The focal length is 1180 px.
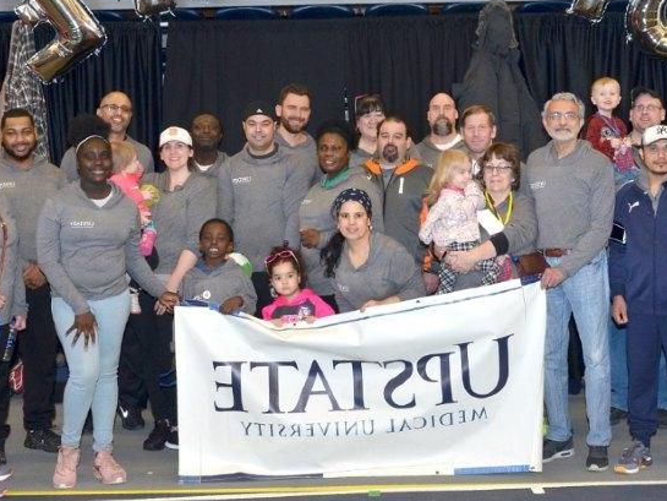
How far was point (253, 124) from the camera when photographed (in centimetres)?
634

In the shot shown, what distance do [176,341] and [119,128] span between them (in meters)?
1.88

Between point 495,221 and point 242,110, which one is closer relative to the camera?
point 495,221

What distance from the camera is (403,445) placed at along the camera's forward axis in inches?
217

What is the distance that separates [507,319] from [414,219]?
42.4 inches

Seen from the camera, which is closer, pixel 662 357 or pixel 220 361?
pixel 220 361

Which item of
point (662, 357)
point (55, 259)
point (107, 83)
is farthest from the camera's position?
point (107, 83)

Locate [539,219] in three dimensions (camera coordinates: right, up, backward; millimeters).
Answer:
(995, 148, -5702)

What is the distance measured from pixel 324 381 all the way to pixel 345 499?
0.56 m

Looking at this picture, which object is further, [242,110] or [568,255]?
[242,110]

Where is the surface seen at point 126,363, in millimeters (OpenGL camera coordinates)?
(-1191, -648, -6842)

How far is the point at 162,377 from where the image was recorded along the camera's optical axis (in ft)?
21.0

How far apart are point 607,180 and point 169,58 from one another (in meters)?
3.63

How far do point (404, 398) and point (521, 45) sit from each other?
3454 mm

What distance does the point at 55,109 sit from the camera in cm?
827

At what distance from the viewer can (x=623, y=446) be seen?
616 cm

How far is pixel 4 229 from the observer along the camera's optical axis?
549 cm

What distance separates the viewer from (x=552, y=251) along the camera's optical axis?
222 inches

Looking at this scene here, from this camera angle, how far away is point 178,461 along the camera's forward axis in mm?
5975

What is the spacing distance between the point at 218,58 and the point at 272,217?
83.0 inches

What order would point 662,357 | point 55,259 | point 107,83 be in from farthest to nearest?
point 107,83 → point 662,357 → point 55,259

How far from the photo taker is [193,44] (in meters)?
8.12

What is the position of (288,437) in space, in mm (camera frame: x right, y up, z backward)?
(-210, -868, -5501)
